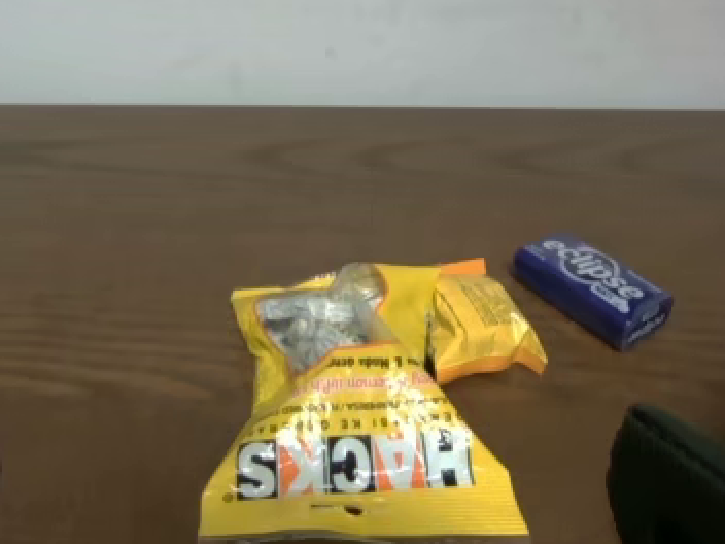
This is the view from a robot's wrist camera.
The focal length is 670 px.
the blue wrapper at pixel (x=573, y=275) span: 7.6 centimeters.
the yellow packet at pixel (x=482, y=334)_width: 4.7 centimeters.
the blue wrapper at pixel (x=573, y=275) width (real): 4.1 centimeters.
